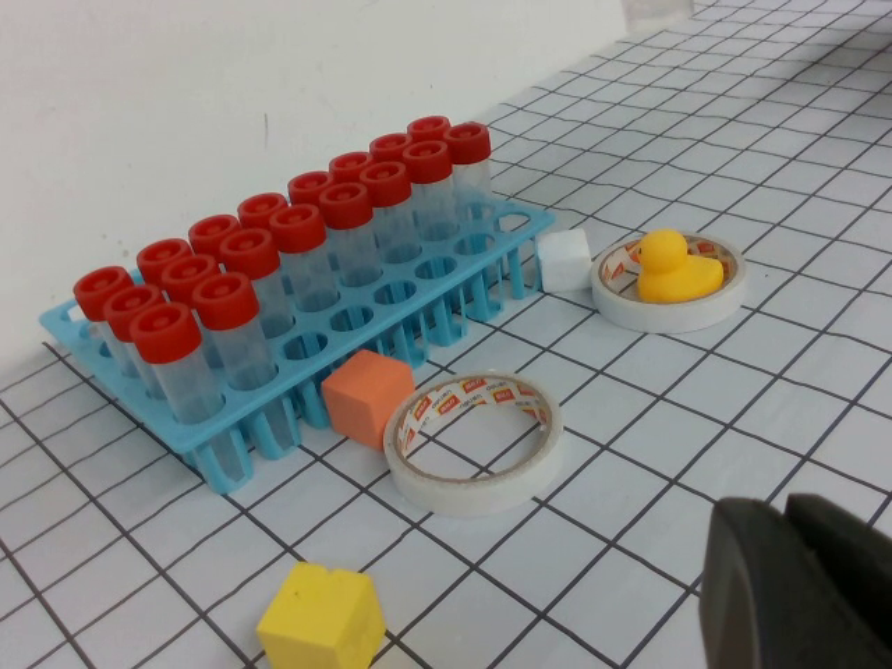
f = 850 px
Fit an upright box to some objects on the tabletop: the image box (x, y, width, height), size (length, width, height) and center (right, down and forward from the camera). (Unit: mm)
- white tape roll: [385, 372, 178, 145]; [92, 89, 17]; [14, 55, 435] mm

